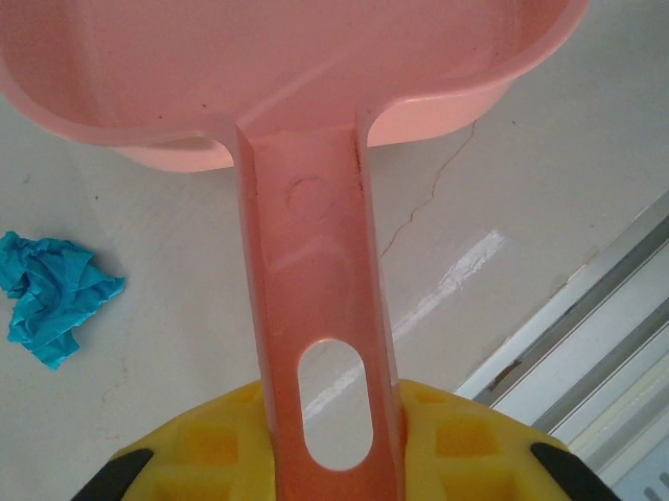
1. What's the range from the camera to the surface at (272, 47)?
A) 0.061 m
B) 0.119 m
B
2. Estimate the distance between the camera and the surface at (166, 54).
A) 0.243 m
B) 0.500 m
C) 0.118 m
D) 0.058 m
C
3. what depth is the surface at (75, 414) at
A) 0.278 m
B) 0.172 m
B
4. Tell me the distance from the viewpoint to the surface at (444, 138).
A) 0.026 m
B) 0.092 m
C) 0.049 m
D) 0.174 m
D
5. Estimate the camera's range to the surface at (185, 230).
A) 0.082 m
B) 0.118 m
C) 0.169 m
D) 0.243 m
C
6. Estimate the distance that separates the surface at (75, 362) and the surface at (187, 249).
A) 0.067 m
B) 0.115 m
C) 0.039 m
A
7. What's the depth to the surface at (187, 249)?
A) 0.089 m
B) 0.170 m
B
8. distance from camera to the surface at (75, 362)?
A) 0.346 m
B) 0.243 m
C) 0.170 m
C
